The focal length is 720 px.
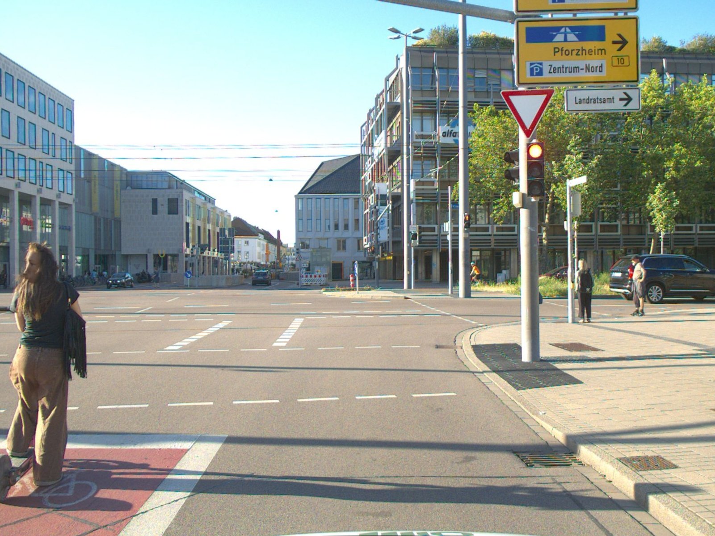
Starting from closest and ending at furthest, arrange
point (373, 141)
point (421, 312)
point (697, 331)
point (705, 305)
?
point (697, 331) < point (421, 312) < point (705, 305) < point (373, 141)

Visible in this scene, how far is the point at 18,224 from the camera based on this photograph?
71.6 meters

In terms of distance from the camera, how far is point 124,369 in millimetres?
10389

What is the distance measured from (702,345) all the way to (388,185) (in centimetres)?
5523

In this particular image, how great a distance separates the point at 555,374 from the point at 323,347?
188 inches

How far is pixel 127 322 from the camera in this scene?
62.7ft

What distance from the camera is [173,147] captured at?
33.4 meters

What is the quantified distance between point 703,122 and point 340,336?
52748 millimetres

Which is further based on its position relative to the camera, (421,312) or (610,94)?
(421,312)

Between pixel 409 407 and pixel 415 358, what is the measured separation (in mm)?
3941

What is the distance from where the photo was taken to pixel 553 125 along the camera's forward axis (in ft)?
184

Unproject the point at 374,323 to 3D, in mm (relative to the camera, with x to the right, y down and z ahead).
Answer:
(435, 1361, 18709)

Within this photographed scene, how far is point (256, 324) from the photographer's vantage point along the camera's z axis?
18.4 m

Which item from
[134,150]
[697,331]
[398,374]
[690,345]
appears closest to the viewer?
[398,374]

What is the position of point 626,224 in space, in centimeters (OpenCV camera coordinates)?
(2575, -401, 6827)

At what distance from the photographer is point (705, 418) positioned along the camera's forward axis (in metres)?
6.76

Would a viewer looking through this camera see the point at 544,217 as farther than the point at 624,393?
Yes

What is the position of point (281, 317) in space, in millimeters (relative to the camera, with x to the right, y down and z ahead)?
(-2134, 1340, 20447)

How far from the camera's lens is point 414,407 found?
776 centimetres

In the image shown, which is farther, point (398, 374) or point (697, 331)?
point (697, 331)

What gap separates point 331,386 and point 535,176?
5135cm

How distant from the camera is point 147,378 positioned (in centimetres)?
956

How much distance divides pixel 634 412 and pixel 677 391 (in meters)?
1.27
